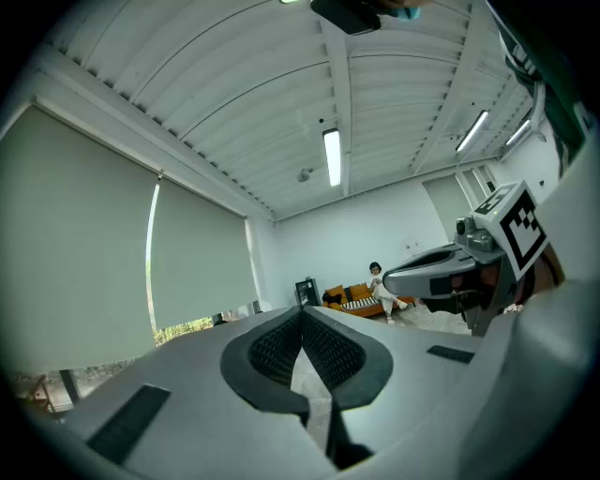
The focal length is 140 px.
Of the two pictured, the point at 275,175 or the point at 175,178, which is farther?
the point at 275,175

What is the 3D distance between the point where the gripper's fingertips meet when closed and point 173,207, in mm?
2085

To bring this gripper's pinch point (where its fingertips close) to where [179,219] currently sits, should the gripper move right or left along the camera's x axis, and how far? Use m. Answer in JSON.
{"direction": "left", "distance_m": 1.544}

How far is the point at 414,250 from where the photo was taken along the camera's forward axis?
2995 millimetres

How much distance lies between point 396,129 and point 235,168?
9.521ft

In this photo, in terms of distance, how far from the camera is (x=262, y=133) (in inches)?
65.03

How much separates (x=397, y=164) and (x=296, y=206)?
2.867 meters

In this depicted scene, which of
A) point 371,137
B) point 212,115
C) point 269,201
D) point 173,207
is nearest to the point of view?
point 212,115

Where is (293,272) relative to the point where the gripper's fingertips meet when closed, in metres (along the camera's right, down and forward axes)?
(-0.241, 0.919, 3.517)

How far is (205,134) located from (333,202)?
3221mm

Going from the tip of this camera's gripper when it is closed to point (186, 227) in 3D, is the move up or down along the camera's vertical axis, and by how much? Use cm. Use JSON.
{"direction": "up", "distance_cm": 15.3}

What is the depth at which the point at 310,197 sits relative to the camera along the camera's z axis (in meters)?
3.706

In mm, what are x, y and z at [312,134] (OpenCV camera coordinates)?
(147, -1512, 1870)

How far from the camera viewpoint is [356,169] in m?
2.926

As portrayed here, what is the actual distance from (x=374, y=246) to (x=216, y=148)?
373.7 centimetres

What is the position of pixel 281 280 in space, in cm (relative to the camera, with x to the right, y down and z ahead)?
(-51.1, 110.8, 332.5)

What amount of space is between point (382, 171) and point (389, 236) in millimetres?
1680

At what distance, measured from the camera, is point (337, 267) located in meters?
3.418

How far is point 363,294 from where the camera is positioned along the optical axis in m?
2.897

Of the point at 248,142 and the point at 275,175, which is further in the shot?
the point at 275,175

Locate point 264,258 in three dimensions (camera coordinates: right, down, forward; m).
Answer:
(-0.794, 0.485, 2.891)

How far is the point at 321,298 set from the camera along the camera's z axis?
10.938 ft

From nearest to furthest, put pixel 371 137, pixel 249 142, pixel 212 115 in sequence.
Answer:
pixel 212 115
pixel 249 142
pixel 371 137

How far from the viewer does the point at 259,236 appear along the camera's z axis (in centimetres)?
294.0

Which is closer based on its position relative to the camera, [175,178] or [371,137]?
[175,178]

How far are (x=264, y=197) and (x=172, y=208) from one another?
1.982 m

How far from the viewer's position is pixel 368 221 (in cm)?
346.3
